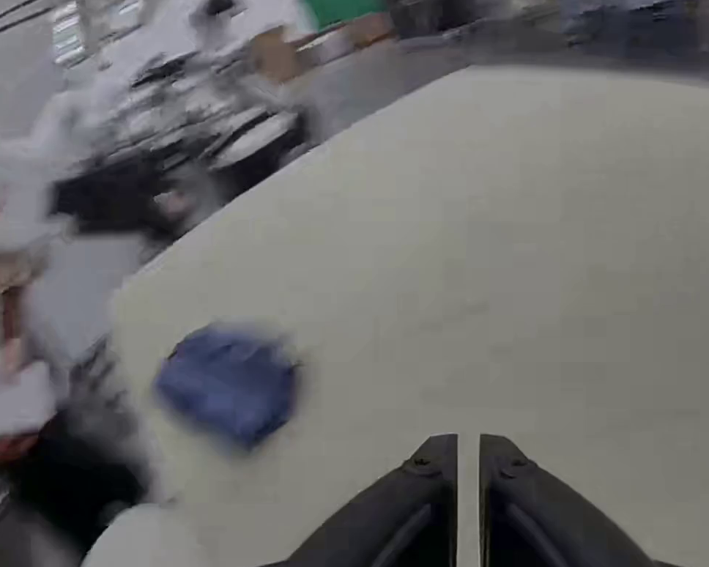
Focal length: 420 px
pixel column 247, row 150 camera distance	2.45 m
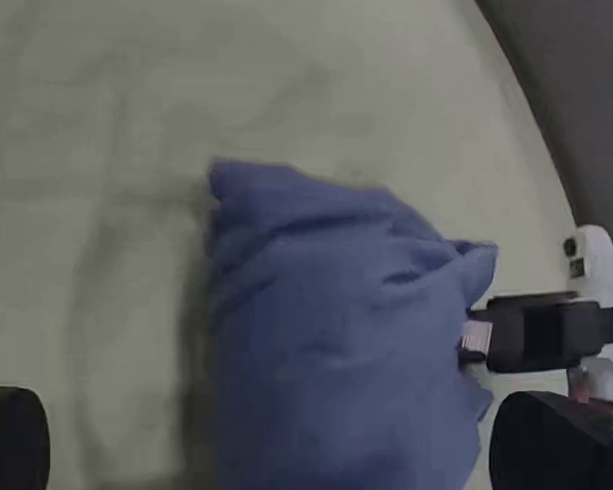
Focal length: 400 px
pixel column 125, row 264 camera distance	0.15 m
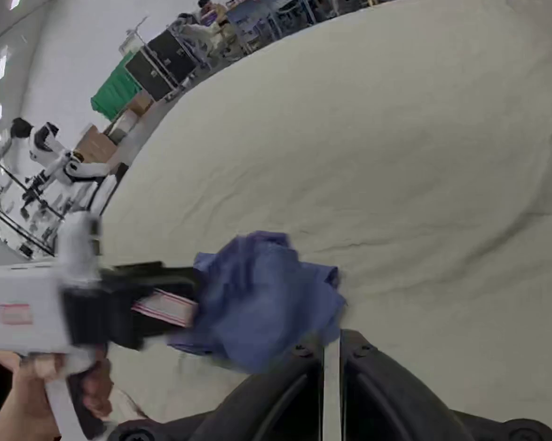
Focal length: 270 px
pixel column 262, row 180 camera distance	0.48 m
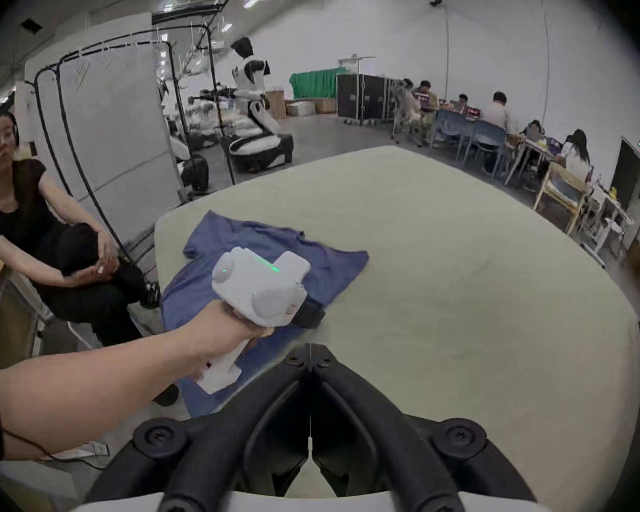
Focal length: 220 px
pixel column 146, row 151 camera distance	1.15 m
